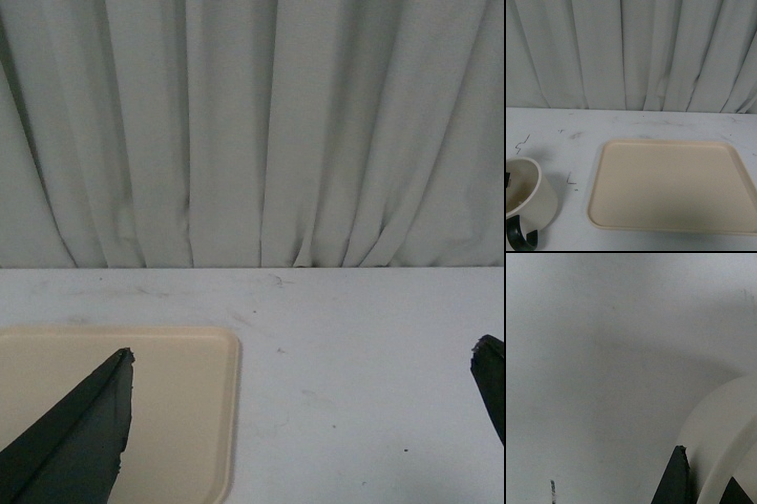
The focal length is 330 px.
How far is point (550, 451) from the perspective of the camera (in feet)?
0.528

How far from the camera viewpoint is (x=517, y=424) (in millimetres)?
163

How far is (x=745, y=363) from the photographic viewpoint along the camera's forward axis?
0.169 meters

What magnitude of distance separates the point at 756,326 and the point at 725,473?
122mm

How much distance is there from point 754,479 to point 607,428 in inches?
2.98

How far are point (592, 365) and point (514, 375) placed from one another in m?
0.038

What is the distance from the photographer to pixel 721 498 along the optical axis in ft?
0.242

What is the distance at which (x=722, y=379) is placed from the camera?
168mm

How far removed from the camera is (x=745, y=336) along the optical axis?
0.171 meters

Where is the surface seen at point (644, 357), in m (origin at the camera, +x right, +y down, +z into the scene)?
(0.007, -0.011, 0.169)

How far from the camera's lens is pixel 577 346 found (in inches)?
6.66

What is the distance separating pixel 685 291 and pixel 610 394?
68 mm

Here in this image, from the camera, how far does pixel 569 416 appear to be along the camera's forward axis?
164 millimetres

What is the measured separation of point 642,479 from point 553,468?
0.043 m

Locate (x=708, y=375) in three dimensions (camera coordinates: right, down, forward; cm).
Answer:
(4.0, -0.2, 16.8)

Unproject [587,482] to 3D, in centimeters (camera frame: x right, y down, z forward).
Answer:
(-2.1, 5.0, 15.9)

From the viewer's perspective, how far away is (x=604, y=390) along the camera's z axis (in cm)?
16.6

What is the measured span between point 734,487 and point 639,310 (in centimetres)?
11.6
